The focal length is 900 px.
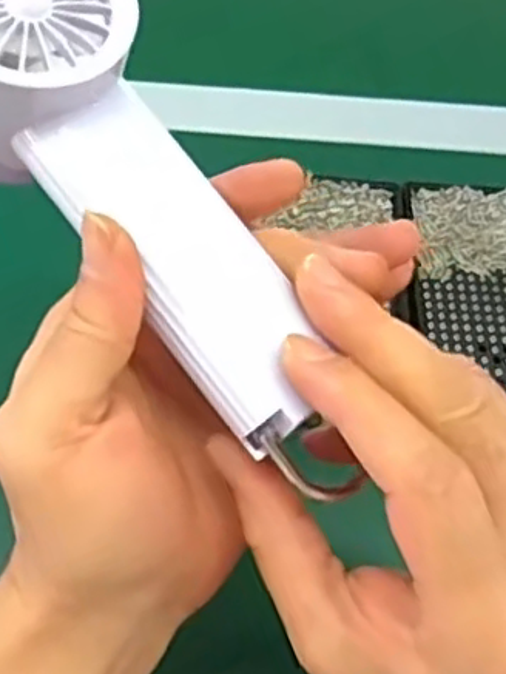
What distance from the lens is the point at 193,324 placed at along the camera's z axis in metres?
0.25

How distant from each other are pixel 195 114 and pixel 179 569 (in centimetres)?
34.6

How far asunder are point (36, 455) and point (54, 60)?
0.359 ft

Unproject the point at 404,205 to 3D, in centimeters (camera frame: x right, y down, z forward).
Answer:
(8.1, -7.0, 47.5)

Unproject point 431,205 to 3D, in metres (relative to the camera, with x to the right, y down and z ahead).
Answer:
(0.095, -0.070, 0.477)

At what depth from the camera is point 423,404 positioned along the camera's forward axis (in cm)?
24.0

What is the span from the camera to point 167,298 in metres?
0.25

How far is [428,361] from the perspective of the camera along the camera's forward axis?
0.803 feet

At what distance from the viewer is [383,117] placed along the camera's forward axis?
55.9 cm

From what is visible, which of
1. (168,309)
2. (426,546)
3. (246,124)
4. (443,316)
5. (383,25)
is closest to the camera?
(426,546)

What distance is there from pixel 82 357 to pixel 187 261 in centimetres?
4.1

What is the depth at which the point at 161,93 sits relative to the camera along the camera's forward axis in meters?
0.54

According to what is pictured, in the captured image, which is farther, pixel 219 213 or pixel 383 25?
pixel 383 25

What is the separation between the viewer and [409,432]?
0.23m

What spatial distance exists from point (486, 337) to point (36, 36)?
0.28 m

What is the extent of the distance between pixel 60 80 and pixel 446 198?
0.924ft

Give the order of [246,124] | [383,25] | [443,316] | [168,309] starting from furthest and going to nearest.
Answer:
[383,25] → [246,124] → [443,316] → [168,309]

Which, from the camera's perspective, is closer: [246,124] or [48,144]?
[48,144]

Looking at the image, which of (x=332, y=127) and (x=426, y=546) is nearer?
(x=426, y=546)

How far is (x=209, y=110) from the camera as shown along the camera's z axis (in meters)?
0.55

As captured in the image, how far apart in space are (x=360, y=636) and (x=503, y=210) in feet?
0.93

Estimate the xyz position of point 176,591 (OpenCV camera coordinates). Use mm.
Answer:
(-23, 74, 276)

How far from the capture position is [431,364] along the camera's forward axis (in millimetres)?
245
